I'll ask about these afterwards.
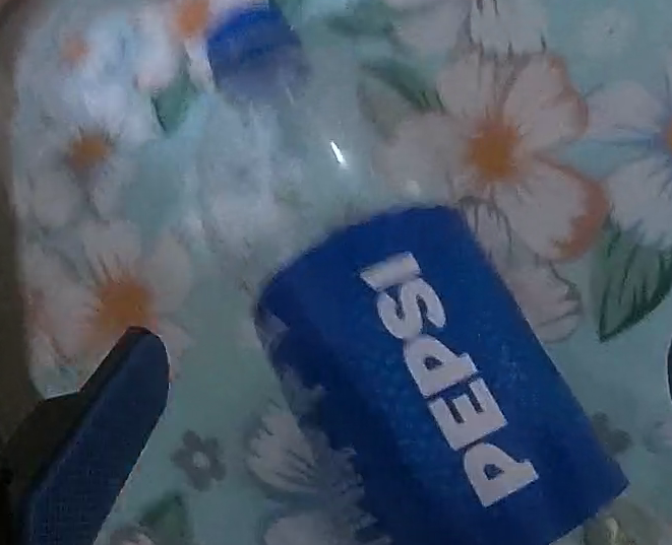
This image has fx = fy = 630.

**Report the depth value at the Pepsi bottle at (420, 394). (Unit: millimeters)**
123 millimeters

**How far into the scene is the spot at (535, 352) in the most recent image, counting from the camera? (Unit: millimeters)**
139 millimeters

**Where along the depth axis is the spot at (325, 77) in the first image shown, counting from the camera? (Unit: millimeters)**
215 millimeters

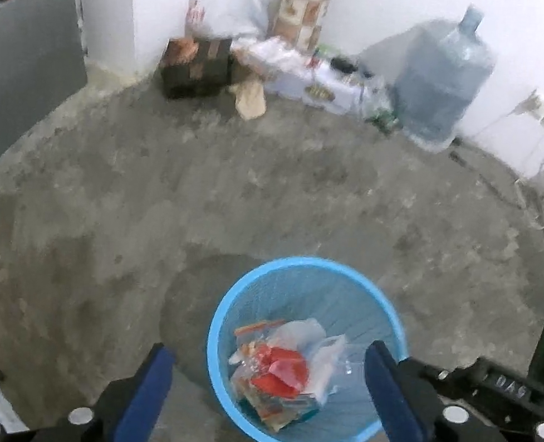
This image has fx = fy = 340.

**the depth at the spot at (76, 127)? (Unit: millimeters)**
812 millimeters

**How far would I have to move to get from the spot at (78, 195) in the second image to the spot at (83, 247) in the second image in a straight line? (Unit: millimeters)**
143 millimeters

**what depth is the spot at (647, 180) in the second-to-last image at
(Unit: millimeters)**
169 millimeters

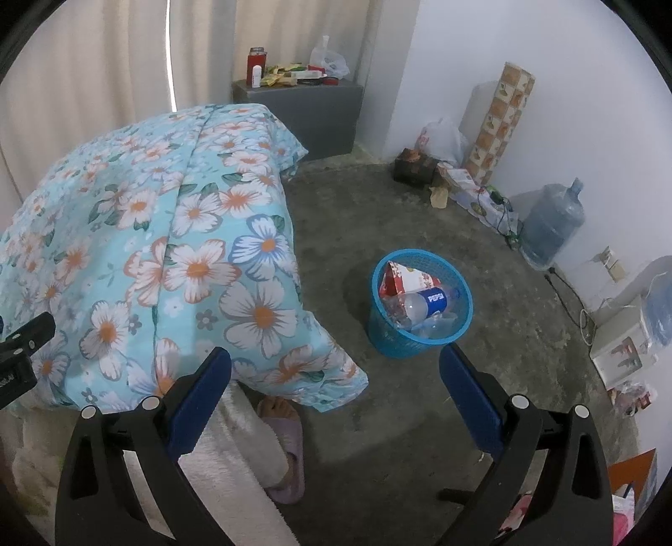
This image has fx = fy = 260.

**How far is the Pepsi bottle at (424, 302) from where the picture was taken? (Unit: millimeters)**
483 millimeters

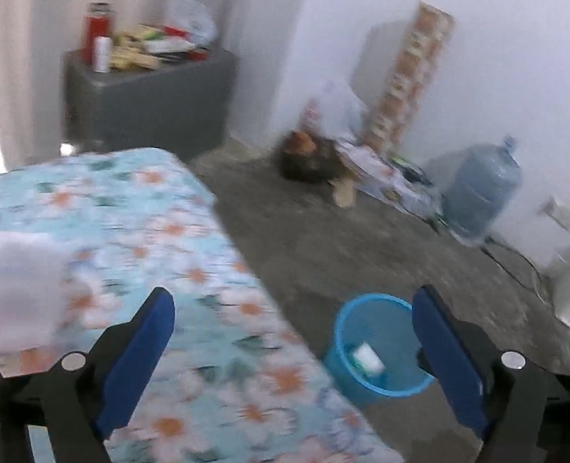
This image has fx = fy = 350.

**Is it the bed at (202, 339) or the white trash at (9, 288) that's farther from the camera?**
the bed

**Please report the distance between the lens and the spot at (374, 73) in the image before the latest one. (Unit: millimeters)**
1026 millimeters

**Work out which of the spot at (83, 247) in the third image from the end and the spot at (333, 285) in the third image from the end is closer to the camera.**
the spot at (333, 285) in the third image from the end

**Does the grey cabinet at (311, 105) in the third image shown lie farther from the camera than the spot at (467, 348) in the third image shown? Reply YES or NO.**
YES

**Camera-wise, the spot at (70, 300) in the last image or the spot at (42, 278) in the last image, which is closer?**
the spot at (42, 278) in the last image

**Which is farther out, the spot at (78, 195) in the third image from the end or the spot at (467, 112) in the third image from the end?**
the spot at (467, 112) in the third image from the end

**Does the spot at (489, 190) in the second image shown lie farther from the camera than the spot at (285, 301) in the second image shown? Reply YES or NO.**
YES

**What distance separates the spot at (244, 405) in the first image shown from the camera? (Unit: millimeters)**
194 millimeters

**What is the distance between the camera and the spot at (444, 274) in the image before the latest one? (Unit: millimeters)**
619 millimeters

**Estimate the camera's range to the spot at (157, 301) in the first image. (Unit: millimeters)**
214 millimeters

